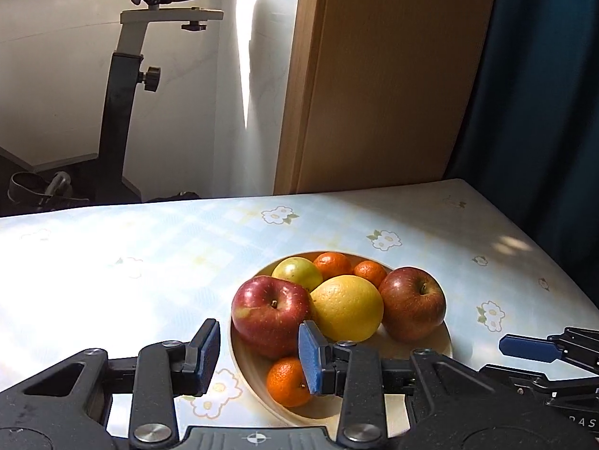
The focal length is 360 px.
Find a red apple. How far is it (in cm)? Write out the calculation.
Pixel: (270, 308)
Opposite edges: (257, 351), (280, 279)
Span in the image = √((280 - 257)² + (351 - 279)²) = 76 px
Actual span ≈ 5.9 cm
Depth = focal length · actual span / span in the image = 360 · 5.9 / 76 = 27.9 cm
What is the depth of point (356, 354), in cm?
9.9
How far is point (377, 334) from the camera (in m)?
0.313
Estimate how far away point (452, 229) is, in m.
0.467
